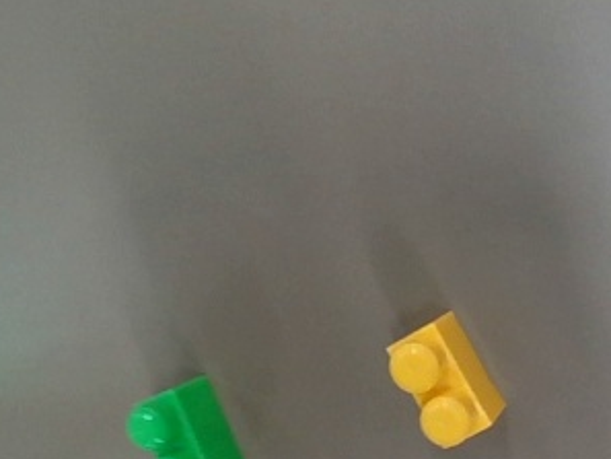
Which is the closer of the two, the point at (589, 433) or the point at (200, 330)?
Answer:
The point at (589, 433)
Which is the closer of the two, the point at (7, 151) or the point at (356, 208)?
Answer:
The point at (356, 208)
From the point at (356, 208), how far is the point at (7, 151)? Give it in inches. No need to be exact.
Answer:
10 inches
What distance is the point at (334, 237) from the camera at? Give it in inches. No need to be exact.
Answer:
18 inches
What's the range from the camera to the point at (299, 5)? Give it in inches. No need to be exact.
Answer:
18 inches
What depth does the camera see the point at (272, 334) at? Give it in inches. No need to be exact.
Answer:
19 inches
